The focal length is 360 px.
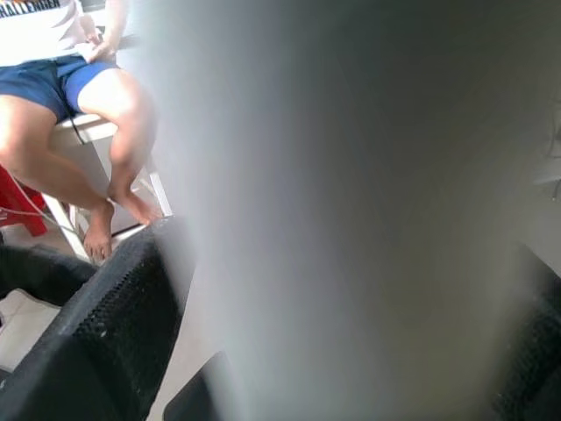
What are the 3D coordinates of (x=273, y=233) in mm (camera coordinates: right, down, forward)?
(-1, 4, 55)

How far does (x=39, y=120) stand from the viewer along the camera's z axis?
0.799 metres

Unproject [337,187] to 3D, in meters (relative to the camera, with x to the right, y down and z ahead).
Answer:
(0.008, -0.003, 0.051)

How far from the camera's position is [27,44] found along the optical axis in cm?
85.1

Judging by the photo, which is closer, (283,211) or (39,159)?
(283,211)

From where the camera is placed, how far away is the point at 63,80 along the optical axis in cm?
86.3

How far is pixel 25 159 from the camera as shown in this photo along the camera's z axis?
78.6 cm

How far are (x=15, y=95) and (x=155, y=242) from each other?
3.167ft

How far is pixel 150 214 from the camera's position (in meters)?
1.048

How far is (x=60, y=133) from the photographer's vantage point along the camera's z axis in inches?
33.84

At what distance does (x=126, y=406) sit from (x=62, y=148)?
97.3cm

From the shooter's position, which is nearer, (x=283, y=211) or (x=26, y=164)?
(x=283, y=211)

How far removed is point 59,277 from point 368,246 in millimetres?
161

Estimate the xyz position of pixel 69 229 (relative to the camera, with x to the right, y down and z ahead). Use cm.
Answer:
(-55.2, 6.1, 92.9)

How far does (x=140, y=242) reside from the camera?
67mm

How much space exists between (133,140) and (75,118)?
145mm

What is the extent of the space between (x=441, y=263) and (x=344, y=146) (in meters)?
0.024

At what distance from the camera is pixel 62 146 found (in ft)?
2.857

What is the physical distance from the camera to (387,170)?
0.163 ft

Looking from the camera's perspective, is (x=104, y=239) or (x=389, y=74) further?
(x=104, y=239)
